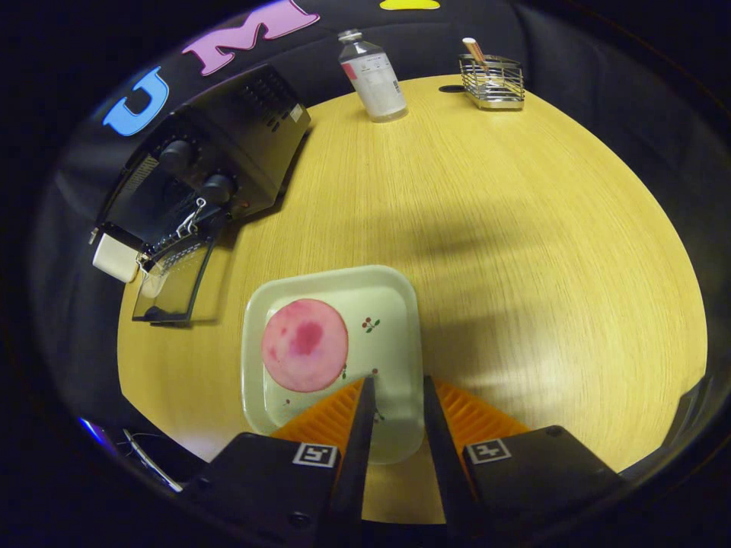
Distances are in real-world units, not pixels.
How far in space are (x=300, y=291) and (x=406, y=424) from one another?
0.472ft

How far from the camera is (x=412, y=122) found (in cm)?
27.9

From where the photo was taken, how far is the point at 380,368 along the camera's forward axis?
0.159 meters

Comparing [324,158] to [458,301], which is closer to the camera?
[458,301]

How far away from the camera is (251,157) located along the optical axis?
0.707 feet

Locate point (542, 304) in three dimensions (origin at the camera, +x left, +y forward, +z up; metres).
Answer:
(-0.118, 0.136, -0.022)

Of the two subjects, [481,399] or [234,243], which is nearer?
[481,399]

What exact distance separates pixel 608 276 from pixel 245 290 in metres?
0.335

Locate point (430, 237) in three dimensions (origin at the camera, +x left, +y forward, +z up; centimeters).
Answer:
(-5.1, 19.0, 3.4)

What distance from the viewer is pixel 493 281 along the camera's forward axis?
156 millimetres

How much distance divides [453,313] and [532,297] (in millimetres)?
58

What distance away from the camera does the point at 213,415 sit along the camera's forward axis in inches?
7.92

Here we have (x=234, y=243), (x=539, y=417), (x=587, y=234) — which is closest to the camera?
(x=539, y=417)

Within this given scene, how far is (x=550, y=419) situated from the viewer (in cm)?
9.9

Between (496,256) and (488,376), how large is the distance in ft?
0.319

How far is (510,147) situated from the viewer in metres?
0.202

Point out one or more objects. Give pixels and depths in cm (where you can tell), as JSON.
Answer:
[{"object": "clear bottle", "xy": [374, 74]}, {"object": "pale square plate", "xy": [386, 304], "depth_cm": 17.8}, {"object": "black toaster oven", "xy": [218, 160], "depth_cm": 18.6}, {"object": "wire basket", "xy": [493, 80]}]

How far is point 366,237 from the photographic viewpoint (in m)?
0.213
